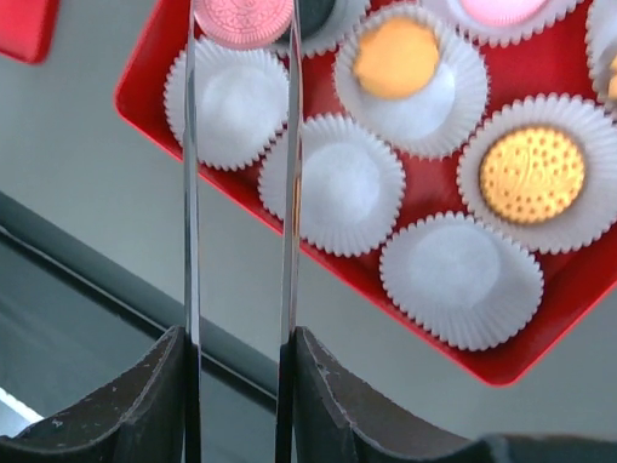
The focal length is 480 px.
To be in the horizontal centre of the wrist-camera image, the pink cookie @ 500,0 would need to be nudged to the left.
Looking at the image, the orange cookie @ 532,172 is positioned relative to the red box @ 548,63 in this vertical direction: down.
To line the red box @ 548,63 up with the gripper, the robot's other arm would have to move it in this image to the left.
